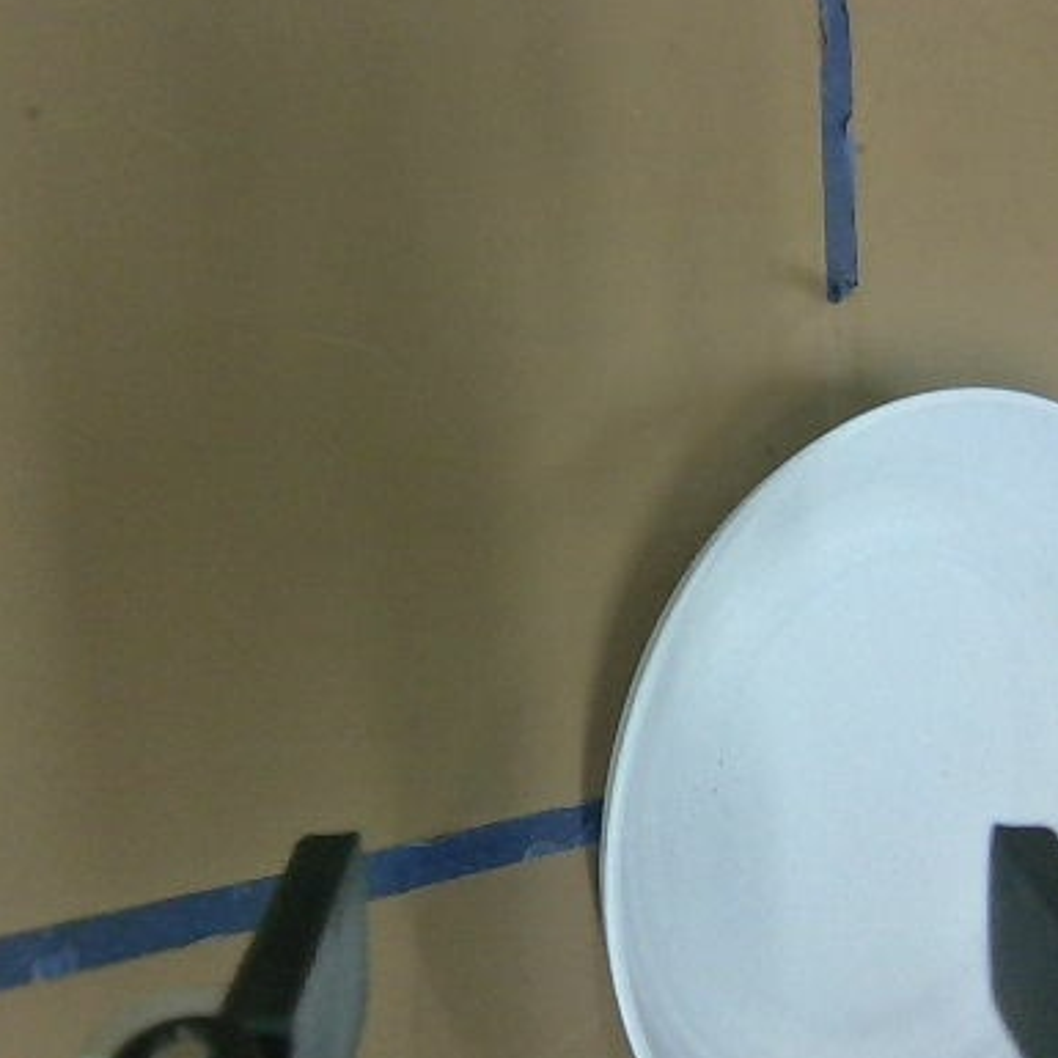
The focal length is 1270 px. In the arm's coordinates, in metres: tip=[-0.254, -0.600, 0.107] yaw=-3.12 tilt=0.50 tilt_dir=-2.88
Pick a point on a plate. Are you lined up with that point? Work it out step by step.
Plate: at (952, 630)
Spot straight below the gripper: (377, 712)
Error right in the picture ≈ 0.154 m
Error up in the picture ≈ 0.002 m
Picture right, in the arm's axes = (cos(yaw), sin(yaw)) = (cos(-3.12), sin(-3.12)) = (-1.000, -0.022)
Picture up, in the arm's axes = (-sin(yaw), cos(yaw)) = (0.022, -1.000)
Move = error right × picture right + error up × picture up = 0.154 × (-1.000, -0.022) + 0.002 × (0.022, -1.000) = (-0.154, -0.005) m
Goal = tip + move = (-0.254, -0.600) + (-0.154, -0.005) = (-0.408, -0.605) m
Length of the move = √((-0.154)² + (-0.005)²) = 0.154 m
Lined up (within 0.02 m)? 0.154 ≥ 0.02, so no
